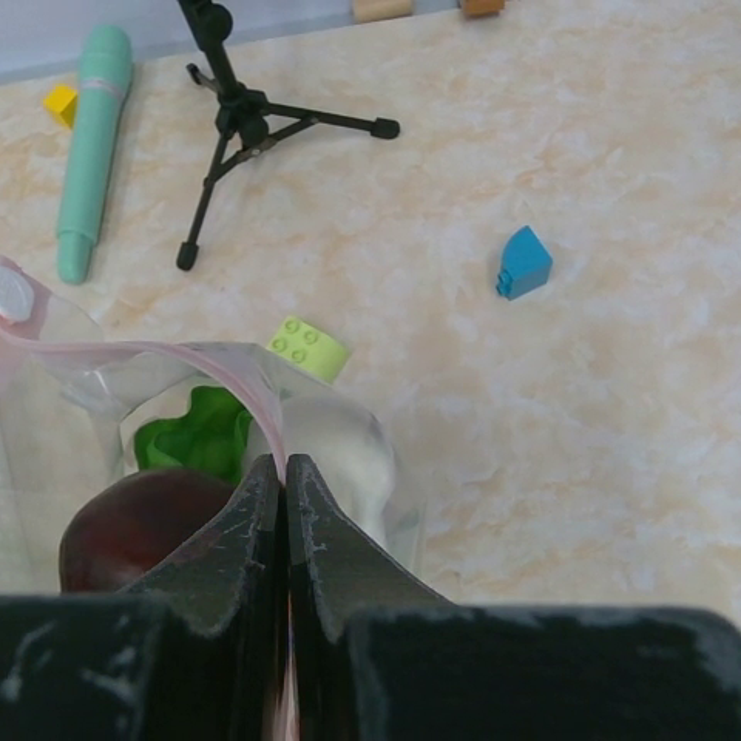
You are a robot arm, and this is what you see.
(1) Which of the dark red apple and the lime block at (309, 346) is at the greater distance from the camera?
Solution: The lime block.
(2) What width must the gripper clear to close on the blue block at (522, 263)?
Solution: 4.1 cm.
